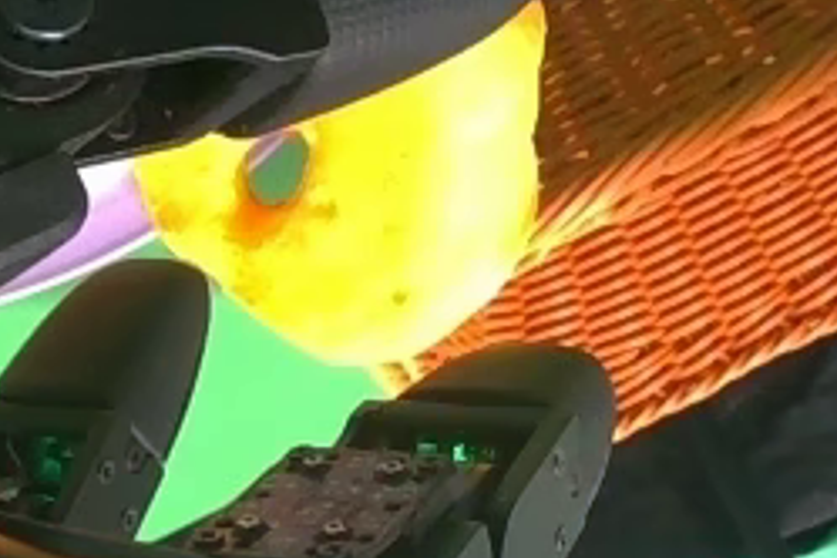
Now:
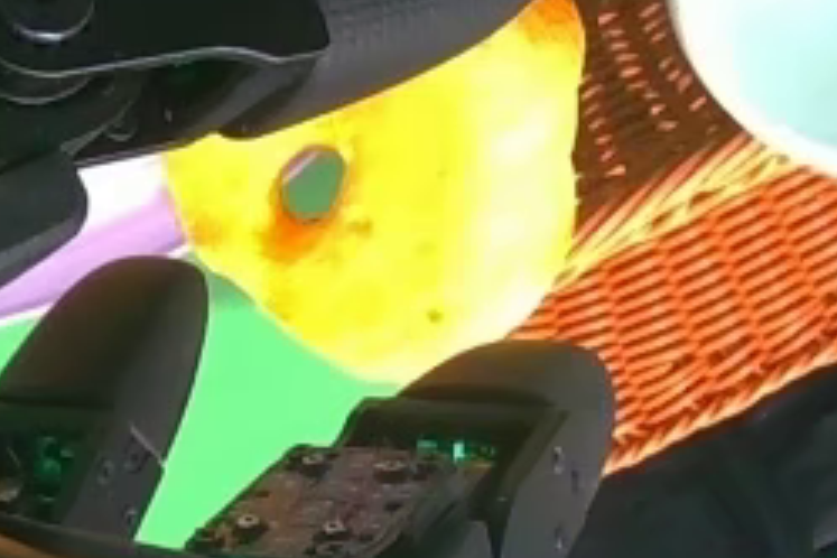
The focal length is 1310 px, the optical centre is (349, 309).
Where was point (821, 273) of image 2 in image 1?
[785, 260]
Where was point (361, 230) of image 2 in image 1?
[325, 213]
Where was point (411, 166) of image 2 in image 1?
[375, 149]
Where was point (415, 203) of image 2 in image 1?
[379, 186]
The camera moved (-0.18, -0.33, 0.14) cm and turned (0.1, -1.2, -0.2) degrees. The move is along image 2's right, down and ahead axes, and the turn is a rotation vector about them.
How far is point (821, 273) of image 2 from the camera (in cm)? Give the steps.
In image 1: (785, 260)
Lens distortion: small
Without the rotation = (785, 260) rotated by (-0.1, 1.2, 0.2) degrees = (816, 264)
Parallax in y = 264 − 273 = -9 px, too small to triangulate
Depth ≈ 45.5 cm
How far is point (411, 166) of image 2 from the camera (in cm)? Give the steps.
In image 1: (375, 149)
Lens distortion: small
Without the rotation = (375, 149) rotated by (-0.1, 1.2, 0.2) degrees = (403, 151)
Parallax in y = 151 − 166 = -15 px
Pixels from centre = 151 − 309 = -158 px
Depth = (focal length × move down − pixels from centre × move ahead) / parallax = (1310 × (-0.33) − (-158) × 0.14) / (-15) = (-432.3 − (-22.12)) / (-15) = -410.18 / (-15) = 27.3 cm
